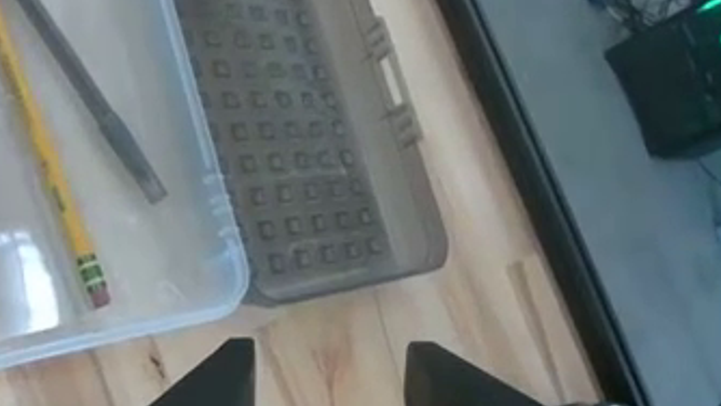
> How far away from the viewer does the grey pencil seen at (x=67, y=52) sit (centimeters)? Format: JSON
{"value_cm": 28.6}
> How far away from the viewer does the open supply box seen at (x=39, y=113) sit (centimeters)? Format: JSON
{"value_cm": 26.9}
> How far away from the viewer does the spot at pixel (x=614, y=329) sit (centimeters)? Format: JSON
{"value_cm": 49.5}
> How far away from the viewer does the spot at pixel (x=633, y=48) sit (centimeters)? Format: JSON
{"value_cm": 270.2}
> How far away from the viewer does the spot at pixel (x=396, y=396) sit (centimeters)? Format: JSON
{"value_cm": 36.0}
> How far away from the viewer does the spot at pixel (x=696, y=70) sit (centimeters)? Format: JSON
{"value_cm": 261.6}
